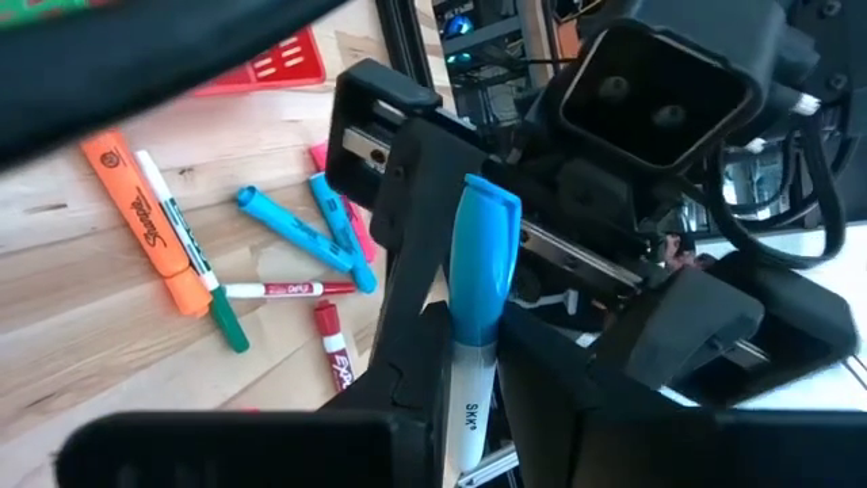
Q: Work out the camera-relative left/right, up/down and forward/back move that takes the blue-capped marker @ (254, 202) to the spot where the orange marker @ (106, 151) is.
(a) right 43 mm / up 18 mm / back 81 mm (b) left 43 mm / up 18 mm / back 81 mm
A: b
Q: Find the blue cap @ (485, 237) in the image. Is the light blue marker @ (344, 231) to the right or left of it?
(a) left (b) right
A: a
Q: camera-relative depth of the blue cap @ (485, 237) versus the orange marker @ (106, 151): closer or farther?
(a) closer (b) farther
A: a
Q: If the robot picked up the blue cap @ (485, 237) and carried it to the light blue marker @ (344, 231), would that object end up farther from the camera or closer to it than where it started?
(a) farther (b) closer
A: a
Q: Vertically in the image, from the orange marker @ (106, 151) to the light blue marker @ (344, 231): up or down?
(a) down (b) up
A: a
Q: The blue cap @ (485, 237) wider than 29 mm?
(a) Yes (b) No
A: b
